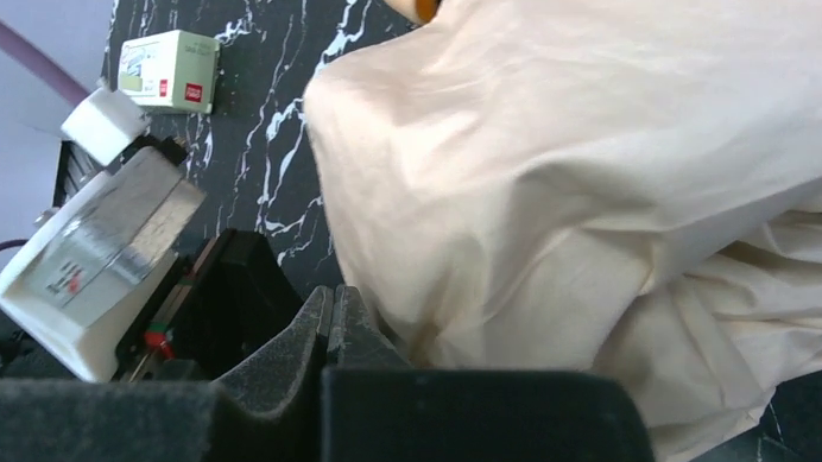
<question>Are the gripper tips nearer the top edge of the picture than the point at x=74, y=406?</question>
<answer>Yes.</answer>
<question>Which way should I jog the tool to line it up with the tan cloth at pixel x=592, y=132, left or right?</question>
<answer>Confirmed: right.</answer>
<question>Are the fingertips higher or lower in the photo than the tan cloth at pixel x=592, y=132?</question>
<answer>The fingertips are lower in the photo.</answer>
